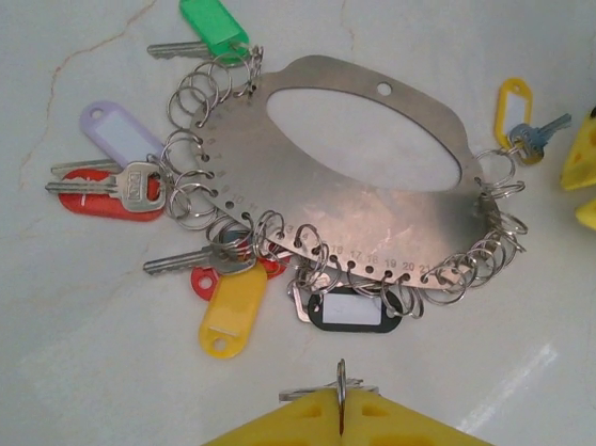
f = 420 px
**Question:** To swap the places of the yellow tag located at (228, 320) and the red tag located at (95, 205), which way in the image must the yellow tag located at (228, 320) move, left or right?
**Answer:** left

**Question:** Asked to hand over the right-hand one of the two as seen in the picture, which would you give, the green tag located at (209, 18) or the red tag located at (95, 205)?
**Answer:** the green tag

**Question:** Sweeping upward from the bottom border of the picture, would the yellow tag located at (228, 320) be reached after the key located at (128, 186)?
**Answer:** no

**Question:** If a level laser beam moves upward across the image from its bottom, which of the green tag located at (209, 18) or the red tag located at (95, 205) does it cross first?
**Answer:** the red tag

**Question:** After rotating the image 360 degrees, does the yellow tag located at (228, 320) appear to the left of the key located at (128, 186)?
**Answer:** no

